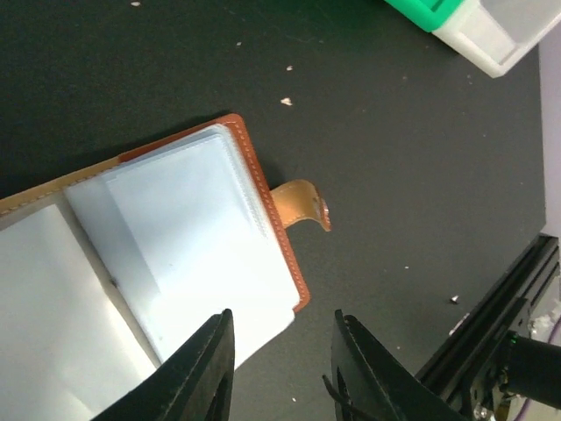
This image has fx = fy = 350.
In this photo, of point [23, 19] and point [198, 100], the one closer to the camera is point [23, 19].
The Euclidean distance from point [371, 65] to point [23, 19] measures 7 inches.
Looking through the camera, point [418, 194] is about 11 inches away.
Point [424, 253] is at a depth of 11 inches.
